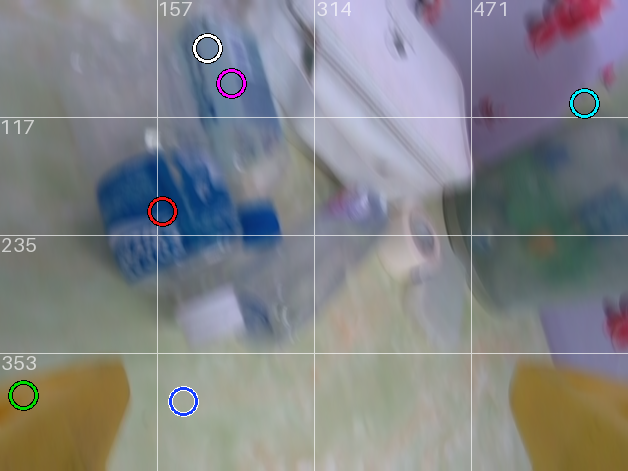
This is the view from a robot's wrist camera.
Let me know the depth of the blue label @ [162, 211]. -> Roughly 0.169 m.
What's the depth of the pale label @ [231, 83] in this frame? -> Roughly 0.230 m.
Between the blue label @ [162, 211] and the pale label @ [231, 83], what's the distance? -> Roughly 0.102 m.
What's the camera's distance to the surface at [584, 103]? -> Roughly 0.430 m.
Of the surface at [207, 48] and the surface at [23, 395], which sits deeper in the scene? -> The surface at [207, 48].
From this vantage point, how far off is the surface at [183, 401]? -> Roughly 0.203 m.
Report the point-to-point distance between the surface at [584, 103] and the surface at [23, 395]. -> Roughly 0.538 m.
